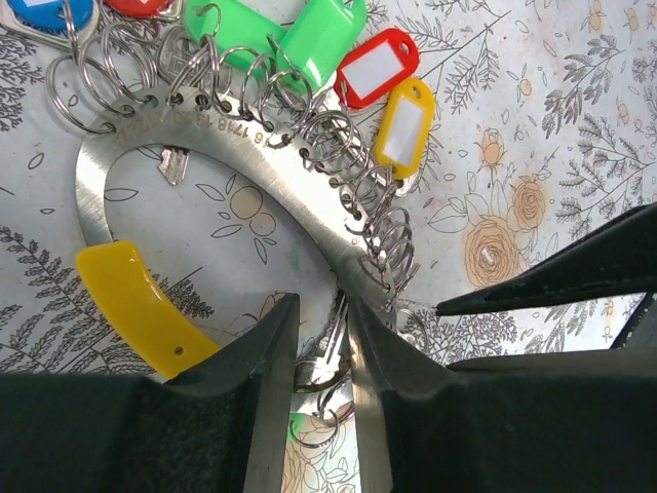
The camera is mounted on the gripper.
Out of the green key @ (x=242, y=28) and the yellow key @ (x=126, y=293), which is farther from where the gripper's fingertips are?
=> The green key.
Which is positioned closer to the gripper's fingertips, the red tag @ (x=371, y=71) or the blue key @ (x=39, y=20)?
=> The red tag.
